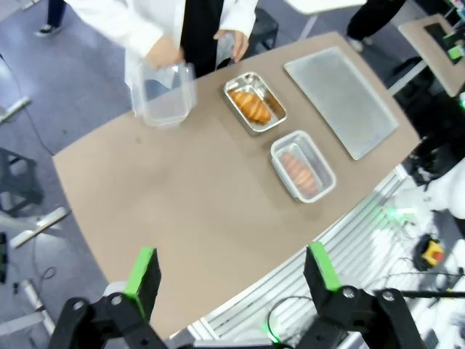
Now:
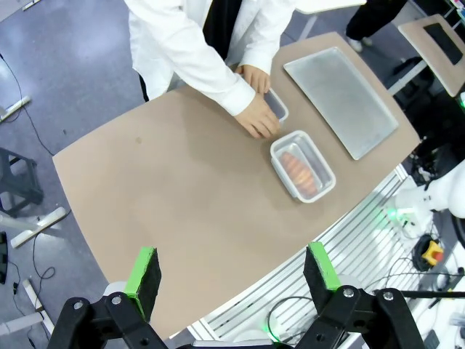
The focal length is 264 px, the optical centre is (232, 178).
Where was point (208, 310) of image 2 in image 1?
[208, 310]
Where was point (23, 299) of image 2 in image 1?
[23, 299]
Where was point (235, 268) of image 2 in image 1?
[235, 268]
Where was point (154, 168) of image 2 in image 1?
[154, 168]
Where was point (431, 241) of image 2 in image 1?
[431, 240]
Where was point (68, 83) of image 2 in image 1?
[68, 83]
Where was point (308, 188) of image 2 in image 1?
[308, 188]
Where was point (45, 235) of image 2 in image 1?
[45, 235]
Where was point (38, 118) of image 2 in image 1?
[38, 118]
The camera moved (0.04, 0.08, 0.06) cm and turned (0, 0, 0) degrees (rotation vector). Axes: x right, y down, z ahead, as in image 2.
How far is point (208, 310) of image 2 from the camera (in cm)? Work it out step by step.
Match in image 1: (208, 310)
Lens distortion: too large to triangulate
Estimated depth ≈ 60.9 cm
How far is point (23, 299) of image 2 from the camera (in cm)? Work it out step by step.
Match in image 1: (23, 299)
Lens distortion: too large to triangulate
Estimated depth ≈ 123.4 cm
